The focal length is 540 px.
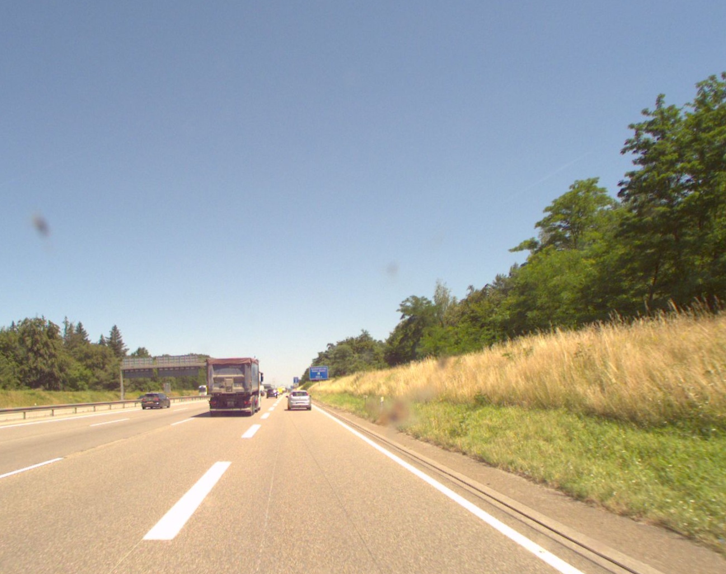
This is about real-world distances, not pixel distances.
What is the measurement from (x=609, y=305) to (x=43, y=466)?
32.5 meters

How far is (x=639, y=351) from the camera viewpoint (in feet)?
37.5

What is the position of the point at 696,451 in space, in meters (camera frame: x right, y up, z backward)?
(4.18, -2.14, -7.63)

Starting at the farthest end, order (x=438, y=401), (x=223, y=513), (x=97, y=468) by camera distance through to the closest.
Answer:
(x=438, y=401)
(x=97, y=468)
(x=223, y=513)

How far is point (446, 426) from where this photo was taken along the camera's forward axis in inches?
582

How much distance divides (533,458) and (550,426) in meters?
2.05

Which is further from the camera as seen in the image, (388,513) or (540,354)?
(540,354)

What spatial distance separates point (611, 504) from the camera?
668 centimetres

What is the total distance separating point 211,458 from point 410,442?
5.80 metres

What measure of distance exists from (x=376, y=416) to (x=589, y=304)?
18.8 metres

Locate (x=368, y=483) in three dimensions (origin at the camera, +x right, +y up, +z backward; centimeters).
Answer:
(8, -307, -845)

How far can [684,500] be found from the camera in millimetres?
6353

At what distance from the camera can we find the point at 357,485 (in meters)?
8.16

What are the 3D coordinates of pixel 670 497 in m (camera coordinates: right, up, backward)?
(3.34, -2.34, -6.45)

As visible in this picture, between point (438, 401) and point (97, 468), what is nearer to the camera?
point (97, 468)

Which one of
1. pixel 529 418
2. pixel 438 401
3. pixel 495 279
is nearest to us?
pixel 529 418

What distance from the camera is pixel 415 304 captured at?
75.2m

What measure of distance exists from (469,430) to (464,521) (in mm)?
8231

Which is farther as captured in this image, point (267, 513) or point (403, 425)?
point (403, 425)

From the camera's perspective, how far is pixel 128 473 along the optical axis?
8.92 meters

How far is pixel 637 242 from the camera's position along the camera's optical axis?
35.8 meters

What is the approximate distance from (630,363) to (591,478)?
13.9 feet

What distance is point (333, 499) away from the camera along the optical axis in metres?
7.15
